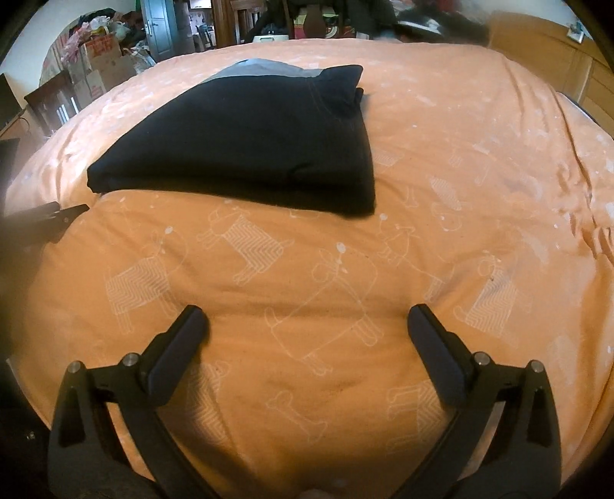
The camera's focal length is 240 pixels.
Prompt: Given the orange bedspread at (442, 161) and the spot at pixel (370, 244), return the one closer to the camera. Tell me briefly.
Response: Pretty sure it's the spot at pixel (370, 244).

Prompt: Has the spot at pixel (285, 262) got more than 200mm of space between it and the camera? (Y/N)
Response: N.

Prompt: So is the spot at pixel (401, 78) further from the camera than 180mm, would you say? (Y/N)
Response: Y.

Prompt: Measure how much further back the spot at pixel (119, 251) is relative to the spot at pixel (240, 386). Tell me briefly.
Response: That's about 40mm.

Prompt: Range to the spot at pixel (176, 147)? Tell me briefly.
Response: Somewhere near 166mm.

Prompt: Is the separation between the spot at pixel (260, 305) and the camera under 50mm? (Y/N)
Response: N.

